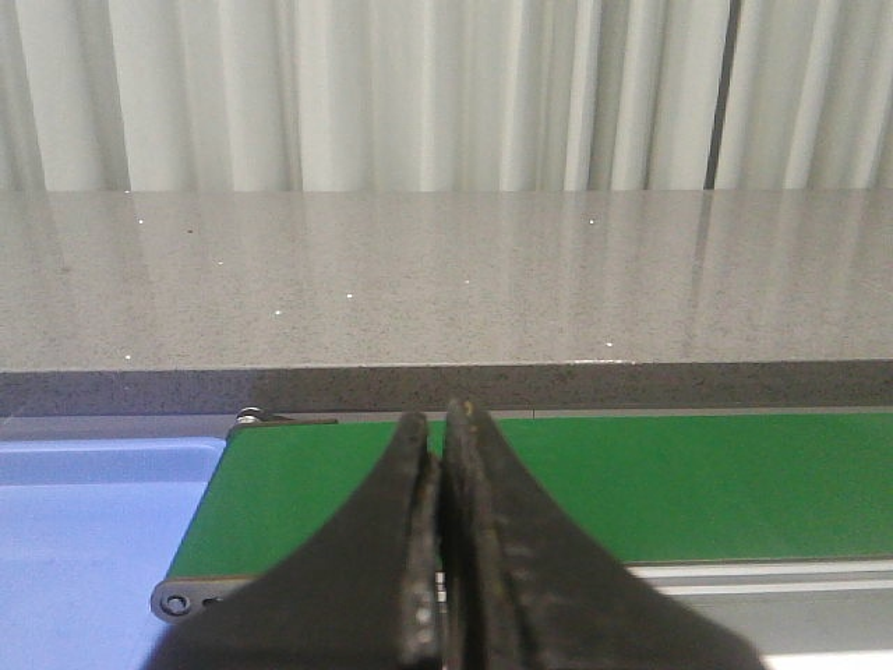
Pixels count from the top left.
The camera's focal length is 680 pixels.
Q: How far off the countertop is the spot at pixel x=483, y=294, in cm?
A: 0.0 centimeters
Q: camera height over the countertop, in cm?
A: 24.1 centimeters
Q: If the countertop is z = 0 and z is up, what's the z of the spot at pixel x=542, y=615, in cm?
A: 19.1 centimeters
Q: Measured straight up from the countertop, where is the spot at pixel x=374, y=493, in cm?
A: 18.5 centimeters
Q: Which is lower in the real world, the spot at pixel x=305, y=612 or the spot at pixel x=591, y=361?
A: The spot at pixel x=591, y=361
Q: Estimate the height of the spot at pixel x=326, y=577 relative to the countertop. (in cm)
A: 19.1 centimeters
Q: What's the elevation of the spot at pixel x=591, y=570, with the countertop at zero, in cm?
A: 18.9 centimeters
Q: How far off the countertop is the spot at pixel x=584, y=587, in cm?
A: 19.0 centimeters
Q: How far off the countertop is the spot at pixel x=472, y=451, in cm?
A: 18.3 centimeters
